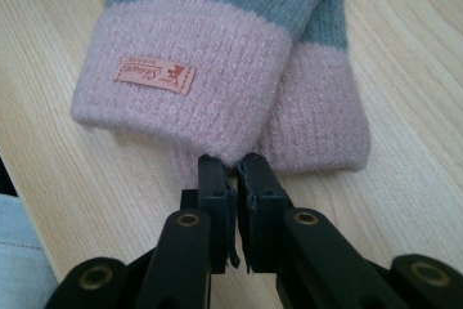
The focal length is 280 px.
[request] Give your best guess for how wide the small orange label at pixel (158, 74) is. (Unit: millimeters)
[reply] approx. 11mm
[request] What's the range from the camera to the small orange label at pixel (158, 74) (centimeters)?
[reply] approx. 10.9cm
